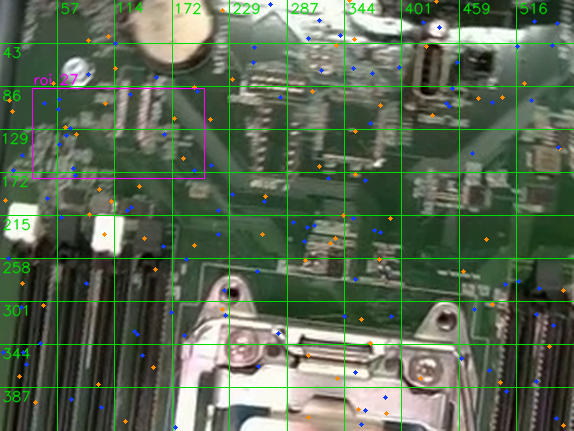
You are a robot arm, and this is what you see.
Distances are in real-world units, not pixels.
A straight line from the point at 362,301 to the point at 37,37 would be 0.109m long.
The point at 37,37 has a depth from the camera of 0.189m.
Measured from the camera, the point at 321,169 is 0.189m away.
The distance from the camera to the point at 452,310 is 0.187m.
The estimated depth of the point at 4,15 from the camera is 0.183m.
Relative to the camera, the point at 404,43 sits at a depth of 0.190m.
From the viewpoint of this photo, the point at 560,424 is 0.184m away.
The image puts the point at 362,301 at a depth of 0.188m.
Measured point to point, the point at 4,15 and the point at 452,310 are 0.136m apart.
